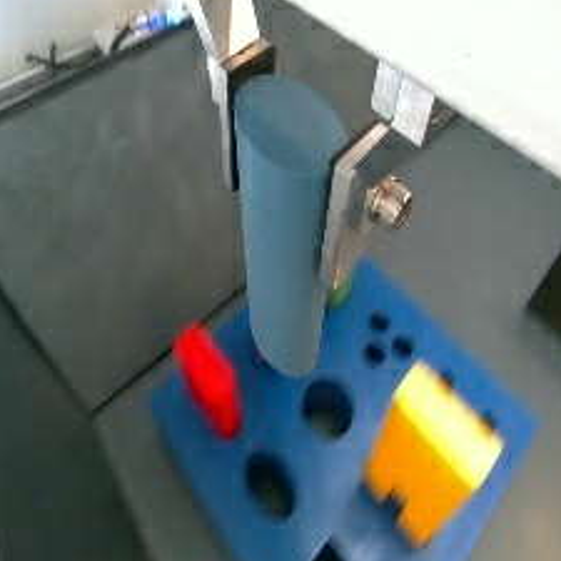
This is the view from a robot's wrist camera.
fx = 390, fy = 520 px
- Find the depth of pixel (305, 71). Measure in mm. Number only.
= 466
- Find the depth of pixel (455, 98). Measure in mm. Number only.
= 72
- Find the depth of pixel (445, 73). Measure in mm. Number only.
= 71
